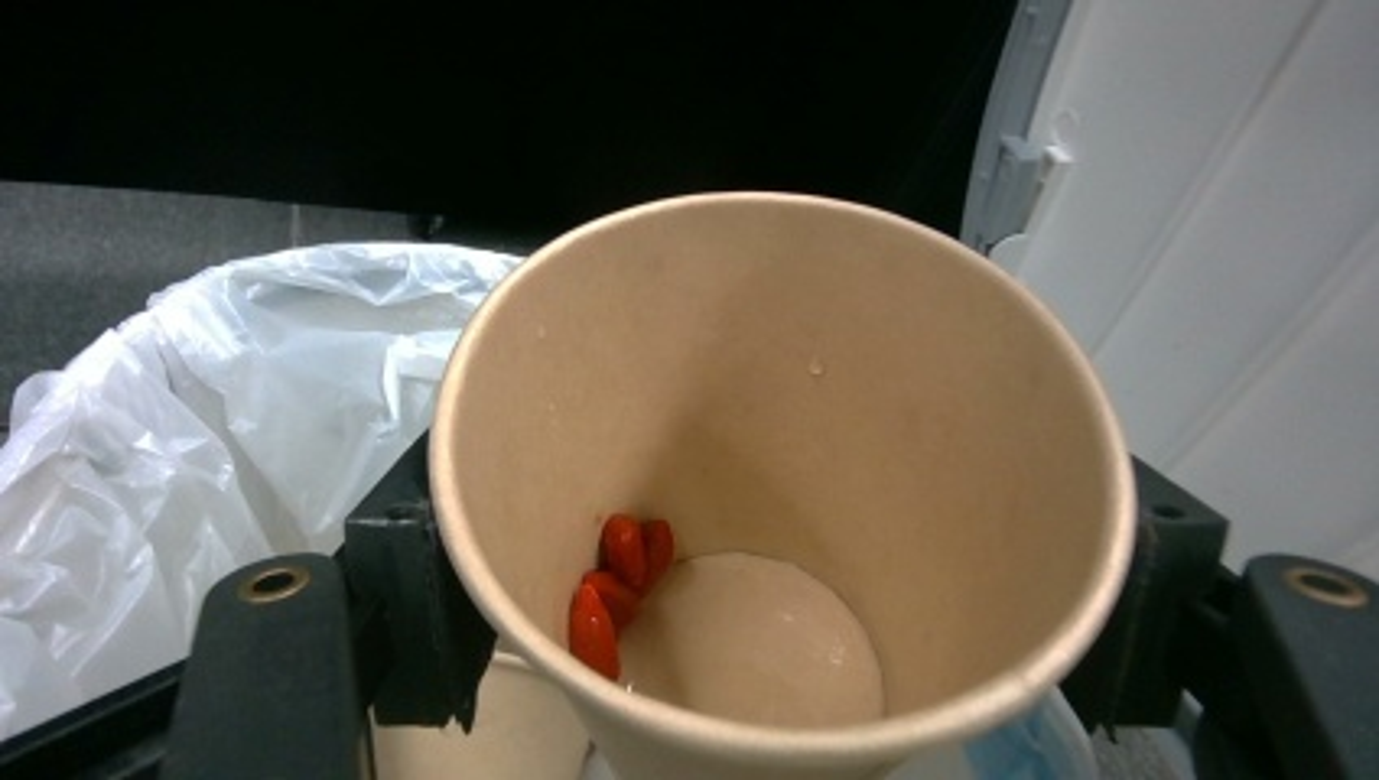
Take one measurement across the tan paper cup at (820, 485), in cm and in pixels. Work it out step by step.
Physical size ≈ 6.7 cm
Endpoints: (430, 485), (1130, 485)
Apparent size = 1130 - 430 = 700 px
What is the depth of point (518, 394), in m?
0.087
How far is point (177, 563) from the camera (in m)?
0.133
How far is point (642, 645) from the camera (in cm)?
13.5
